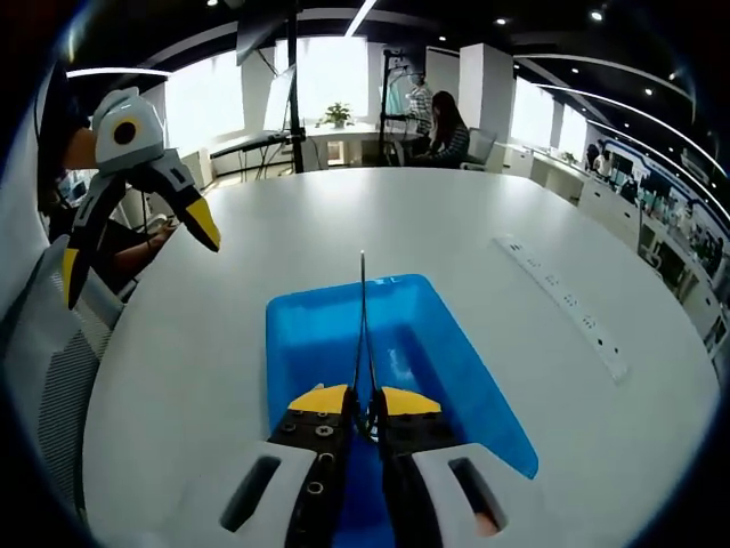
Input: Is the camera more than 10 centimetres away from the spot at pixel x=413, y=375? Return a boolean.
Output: true
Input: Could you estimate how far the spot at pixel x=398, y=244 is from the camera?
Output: 32 centimetres
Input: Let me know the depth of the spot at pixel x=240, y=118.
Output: 303 centimetres
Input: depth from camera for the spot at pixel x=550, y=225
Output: 42 centimetres
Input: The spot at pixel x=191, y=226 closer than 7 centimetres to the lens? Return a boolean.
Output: false
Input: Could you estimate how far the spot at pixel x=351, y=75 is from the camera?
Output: 286 centimetres
